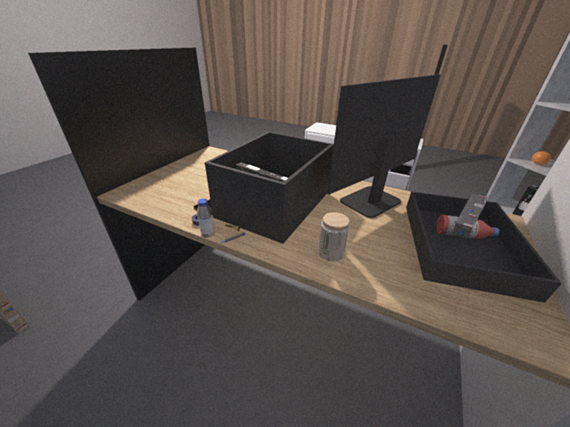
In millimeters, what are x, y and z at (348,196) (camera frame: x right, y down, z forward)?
(266, -71, 1126)

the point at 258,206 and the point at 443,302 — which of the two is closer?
the point at 443,302

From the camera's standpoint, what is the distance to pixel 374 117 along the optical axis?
0.864 metres

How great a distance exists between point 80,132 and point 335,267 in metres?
1.032

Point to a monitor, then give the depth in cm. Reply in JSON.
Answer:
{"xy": [375, 137], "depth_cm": 92.0}

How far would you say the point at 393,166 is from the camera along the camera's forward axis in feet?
3.587

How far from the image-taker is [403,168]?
6.598 ft

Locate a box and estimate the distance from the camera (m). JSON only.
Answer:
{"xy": [469, 214], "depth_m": 0.871}

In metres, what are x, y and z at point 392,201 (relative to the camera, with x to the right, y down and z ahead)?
(0.444, -0.052, 1.105)

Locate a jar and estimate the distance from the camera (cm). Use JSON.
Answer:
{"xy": [333, 236], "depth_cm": 75.4}

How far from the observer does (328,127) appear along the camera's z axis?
87.00 inches

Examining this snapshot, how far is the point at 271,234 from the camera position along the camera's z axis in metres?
0.883

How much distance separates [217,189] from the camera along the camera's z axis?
2.968 ft

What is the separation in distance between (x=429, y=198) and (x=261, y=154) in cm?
69.6

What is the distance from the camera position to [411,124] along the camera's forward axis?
1.029 metres

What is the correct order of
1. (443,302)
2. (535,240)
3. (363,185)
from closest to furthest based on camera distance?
(443,302), (535,240), (363,185)

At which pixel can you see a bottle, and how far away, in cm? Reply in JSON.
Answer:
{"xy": [476, 233], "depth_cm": 88.2}

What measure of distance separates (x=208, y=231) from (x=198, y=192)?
326 millimetres

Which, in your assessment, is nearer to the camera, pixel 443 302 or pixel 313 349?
pixel 443 302

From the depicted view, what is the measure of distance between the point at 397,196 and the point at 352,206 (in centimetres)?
23.9

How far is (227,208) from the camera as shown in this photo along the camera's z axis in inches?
36.47
